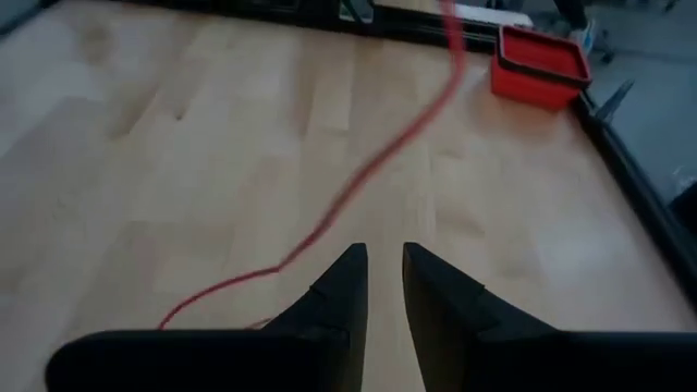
For the small red bin @ (540, 74), the width is 11.5cm.
